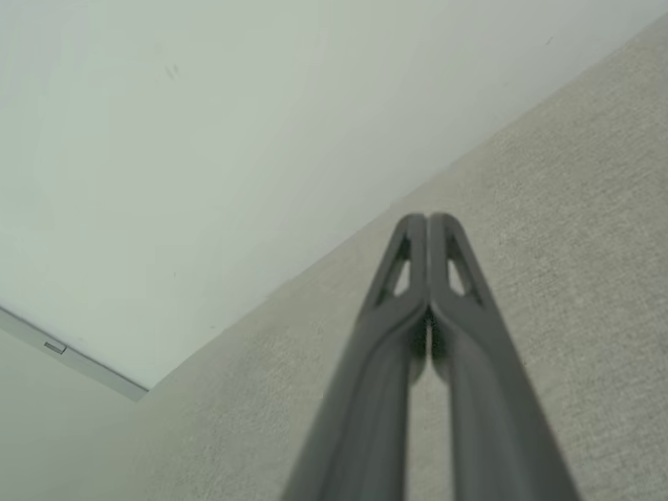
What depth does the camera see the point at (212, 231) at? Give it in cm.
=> 83 cm
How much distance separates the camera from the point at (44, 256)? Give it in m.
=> 0.94 m
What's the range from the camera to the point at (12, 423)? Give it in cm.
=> 102 cm
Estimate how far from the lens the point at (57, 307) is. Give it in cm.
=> 102 cm
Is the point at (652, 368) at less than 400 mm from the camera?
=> yes
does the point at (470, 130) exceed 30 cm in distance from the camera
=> yes
